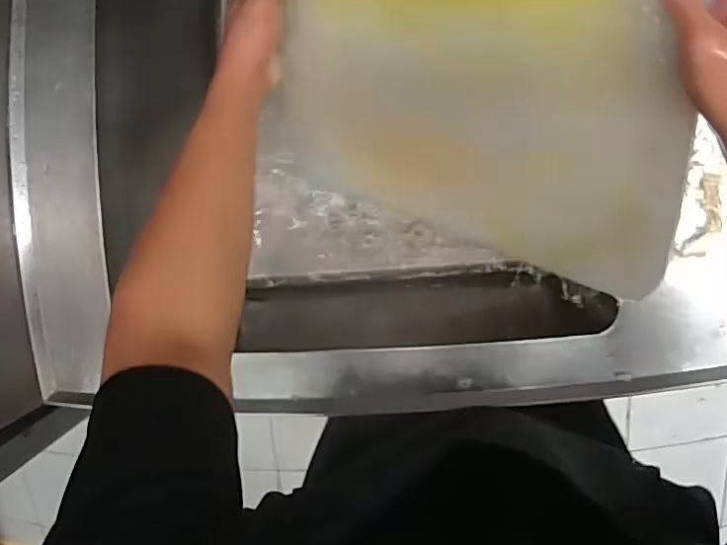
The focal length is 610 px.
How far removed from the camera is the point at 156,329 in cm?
36.5

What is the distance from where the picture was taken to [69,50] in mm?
569

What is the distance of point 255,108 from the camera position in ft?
1.575

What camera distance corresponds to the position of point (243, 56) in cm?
46.5

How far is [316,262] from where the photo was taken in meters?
0.933

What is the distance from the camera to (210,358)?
1.237 feet

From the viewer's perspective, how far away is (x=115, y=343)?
1.197 ft

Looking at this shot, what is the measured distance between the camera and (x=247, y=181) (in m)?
0.466

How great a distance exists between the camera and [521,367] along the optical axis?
55.6 centimetres
